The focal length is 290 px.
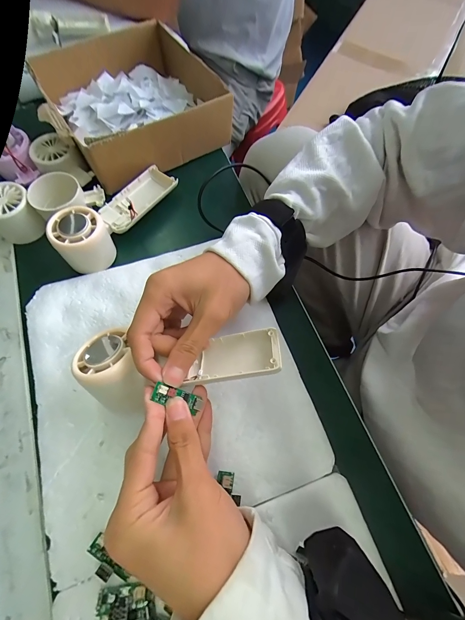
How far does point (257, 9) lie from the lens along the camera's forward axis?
614 millimetres

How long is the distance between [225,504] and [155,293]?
0.480 ft

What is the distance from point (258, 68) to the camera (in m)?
0.729

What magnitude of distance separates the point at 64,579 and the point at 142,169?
1.370 ft

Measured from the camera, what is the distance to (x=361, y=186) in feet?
0.909

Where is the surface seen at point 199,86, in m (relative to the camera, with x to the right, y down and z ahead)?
(-0.048, -0.326, 0.421)

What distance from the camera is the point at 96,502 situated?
0.245 meters

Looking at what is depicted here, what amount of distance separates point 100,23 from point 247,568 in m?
0.703

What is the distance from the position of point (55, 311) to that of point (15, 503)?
17.6 centimetres

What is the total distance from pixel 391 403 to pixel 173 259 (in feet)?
1.018

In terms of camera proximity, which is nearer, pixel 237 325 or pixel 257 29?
pixel 237 325

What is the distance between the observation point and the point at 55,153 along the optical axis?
35.2 centimetres

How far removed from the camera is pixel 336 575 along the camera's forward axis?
0.155 meters

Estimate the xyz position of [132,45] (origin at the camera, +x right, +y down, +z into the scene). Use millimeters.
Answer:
(-148, -390, 424)

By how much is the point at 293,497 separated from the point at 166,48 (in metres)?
0.592

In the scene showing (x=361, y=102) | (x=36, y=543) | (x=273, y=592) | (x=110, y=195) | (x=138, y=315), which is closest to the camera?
(x=273, y=592)

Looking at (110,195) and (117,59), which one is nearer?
(110,195)

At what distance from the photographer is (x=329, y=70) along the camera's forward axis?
1.902 ft

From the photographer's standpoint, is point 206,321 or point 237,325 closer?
point 206,321

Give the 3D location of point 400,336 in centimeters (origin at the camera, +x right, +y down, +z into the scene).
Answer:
(22.0, 3.5, 37.7)

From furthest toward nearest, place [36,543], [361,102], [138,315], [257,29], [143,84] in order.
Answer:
[257,29] → [361,102] → [143,84] → [36,543] → [138,315]

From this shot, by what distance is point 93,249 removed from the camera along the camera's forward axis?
0.998ft

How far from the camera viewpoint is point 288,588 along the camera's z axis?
6.37 inches
